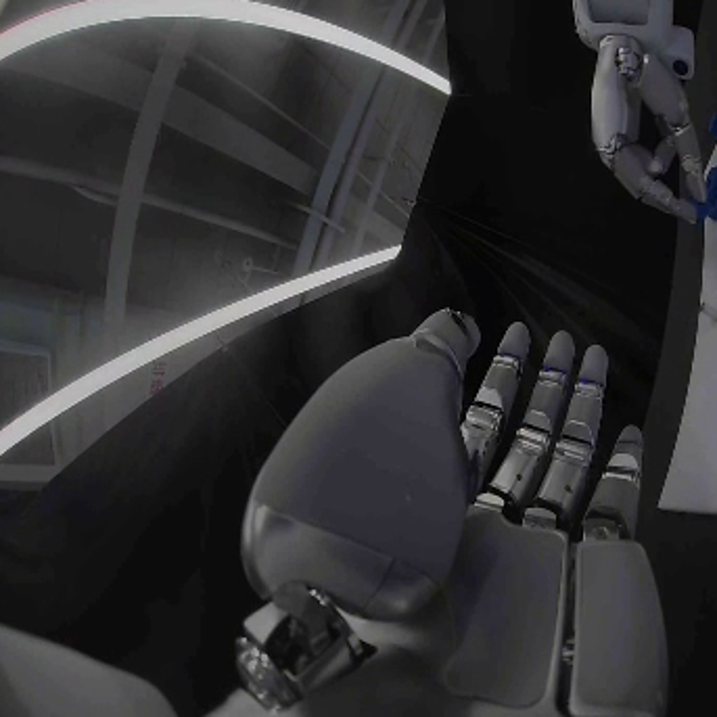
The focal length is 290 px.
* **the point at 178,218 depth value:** 1.865 meters
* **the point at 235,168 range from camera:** 1.986 meters
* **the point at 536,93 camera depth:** 0.944 meters
